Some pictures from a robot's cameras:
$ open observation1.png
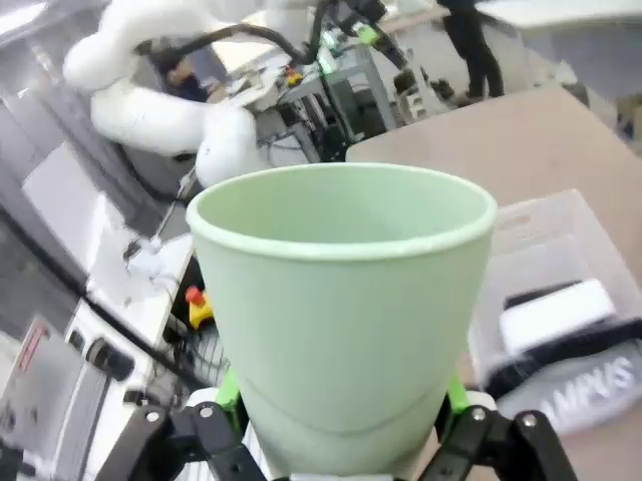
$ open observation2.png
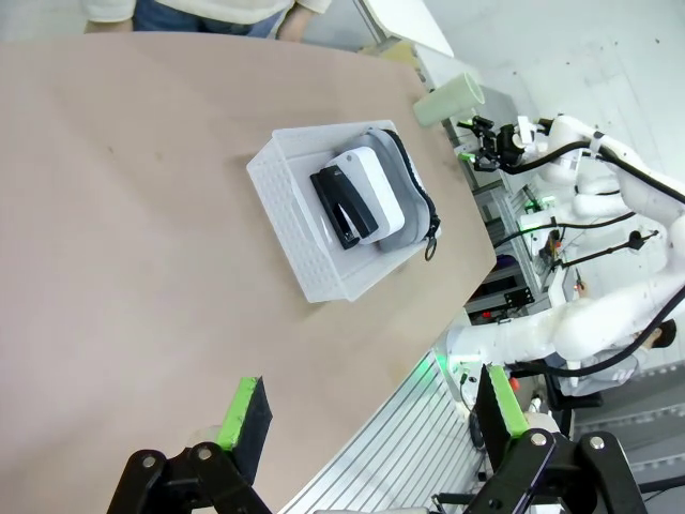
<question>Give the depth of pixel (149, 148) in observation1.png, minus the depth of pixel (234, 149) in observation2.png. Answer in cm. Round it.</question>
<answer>18 centimetres</answer>
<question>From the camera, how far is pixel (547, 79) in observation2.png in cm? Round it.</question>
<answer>224 centimetres</answer>
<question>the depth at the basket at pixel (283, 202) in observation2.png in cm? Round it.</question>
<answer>45 centimetres</answer>
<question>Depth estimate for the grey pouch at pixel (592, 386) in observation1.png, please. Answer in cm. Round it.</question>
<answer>28 centimetres</answer>
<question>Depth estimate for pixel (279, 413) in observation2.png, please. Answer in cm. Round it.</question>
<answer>41 centimetres</answer>
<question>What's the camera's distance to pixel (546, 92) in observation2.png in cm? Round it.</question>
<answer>228 centimetres</answer>
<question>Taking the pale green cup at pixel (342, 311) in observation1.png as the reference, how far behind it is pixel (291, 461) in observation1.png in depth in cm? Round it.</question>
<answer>3 centimetres</answer>
